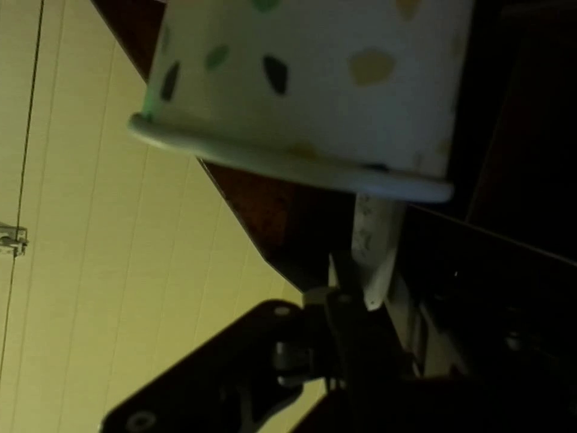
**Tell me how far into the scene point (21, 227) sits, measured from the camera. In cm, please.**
Roughly 76.5 cm

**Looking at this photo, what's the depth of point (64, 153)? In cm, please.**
Roughly 76.2 cm

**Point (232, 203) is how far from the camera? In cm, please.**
Roughly 48.5 cm

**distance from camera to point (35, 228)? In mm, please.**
Roughly 775 mm

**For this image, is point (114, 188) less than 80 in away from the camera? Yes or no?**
Yes

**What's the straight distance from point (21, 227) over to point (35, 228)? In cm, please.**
Roughly 2.1 cm

